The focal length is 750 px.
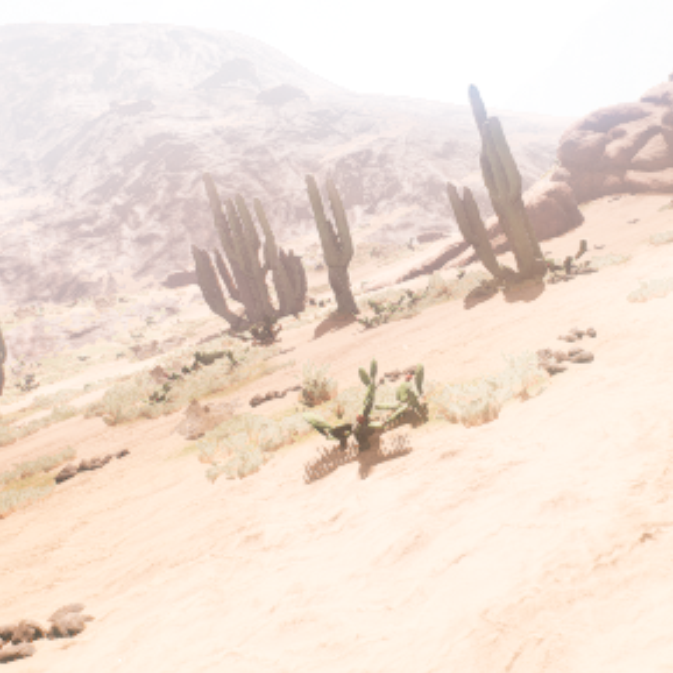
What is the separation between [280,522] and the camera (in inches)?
202

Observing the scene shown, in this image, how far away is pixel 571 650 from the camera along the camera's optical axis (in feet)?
8.81

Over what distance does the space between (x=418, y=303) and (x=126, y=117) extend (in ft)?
213

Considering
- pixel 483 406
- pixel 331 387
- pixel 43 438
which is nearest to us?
pixel 483 406

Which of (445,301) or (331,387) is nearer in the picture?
(331,387)

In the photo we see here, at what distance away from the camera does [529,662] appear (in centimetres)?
269

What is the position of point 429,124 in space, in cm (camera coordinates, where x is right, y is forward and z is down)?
(859, 6541, -1940)

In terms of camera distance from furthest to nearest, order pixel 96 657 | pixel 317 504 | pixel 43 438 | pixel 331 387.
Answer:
pixel 43 438
pixel 331 387
pixel 317 504
pixel 96 657

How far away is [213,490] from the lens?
6.46 meters

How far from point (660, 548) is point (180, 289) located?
39481 millimetres

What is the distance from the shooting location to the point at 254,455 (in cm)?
686

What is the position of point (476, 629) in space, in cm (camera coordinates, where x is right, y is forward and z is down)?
(55, 300, 111)

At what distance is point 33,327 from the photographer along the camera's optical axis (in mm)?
36673

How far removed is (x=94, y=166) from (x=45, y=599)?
68.5 m

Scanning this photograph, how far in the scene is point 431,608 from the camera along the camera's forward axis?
10.8 ft

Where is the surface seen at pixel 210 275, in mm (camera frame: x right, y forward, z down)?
(-4250, 26224, -2223)

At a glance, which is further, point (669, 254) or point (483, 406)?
point (669, 254)

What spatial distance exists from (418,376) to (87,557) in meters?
2.88

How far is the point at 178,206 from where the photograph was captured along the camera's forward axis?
59.4 m

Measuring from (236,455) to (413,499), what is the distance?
121 inches

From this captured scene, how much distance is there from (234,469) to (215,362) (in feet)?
32.1

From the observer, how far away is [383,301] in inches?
716

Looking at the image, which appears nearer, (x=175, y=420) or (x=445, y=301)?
(x=175, y=420)
